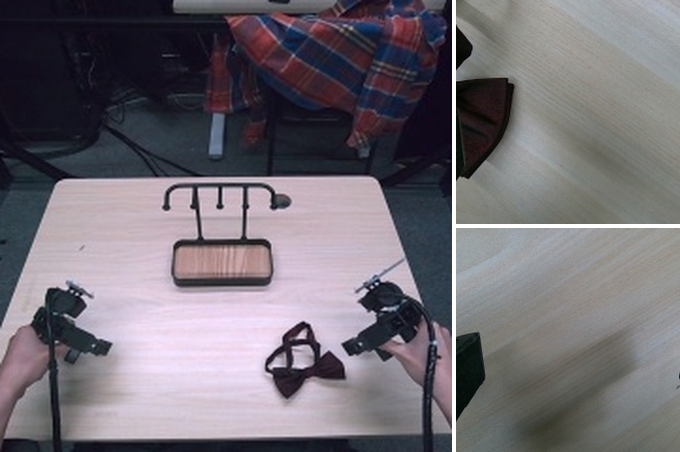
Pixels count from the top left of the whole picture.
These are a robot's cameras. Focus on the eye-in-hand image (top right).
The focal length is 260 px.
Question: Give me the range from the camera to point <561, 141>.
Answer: 157 mm

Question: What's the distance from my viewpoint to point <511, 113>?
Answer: 157 mm

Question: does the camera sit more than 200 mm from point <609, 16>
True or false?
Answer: False

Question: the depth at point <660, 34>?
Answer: 151 mm

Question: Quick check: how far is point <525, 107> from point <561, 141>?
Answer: 31 mm

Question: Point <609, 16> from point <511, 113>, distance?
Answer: 83 mm

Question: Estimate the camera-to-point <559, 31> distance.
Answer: 154 mm

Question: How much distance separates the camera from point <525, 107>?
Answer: 157 mm

